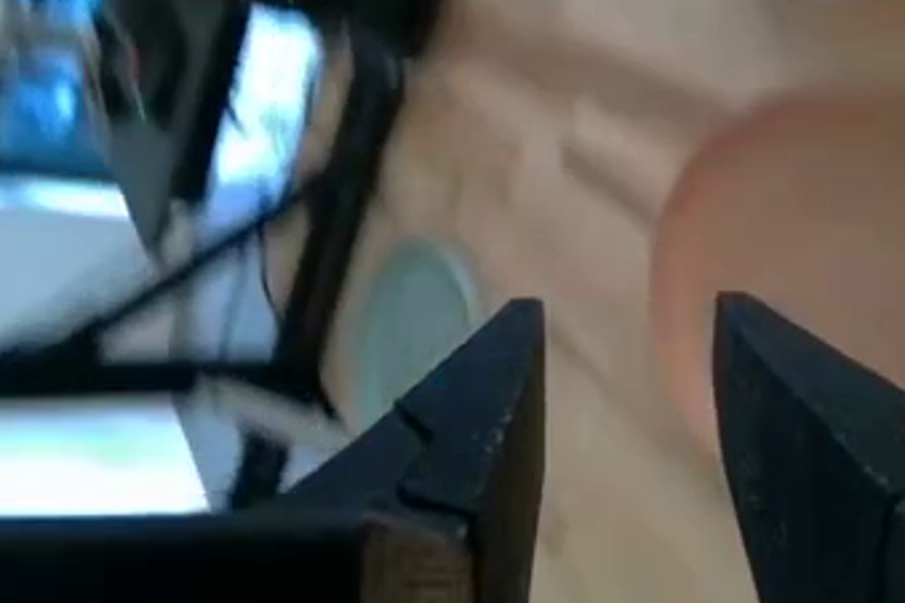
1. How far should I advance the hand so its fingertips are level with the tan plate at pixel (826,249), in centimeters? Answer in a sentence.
The approach-axis offset between the TCP and the tan plate at pixel (826,249) is 27.9 cm.
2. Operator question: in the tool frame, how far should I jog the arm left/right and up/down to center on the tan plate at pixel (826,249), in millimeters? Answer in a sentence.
To center the tan plate at pixel (826,249) on the tool axis, the gripper moves 122 mm right and 117 mm down.
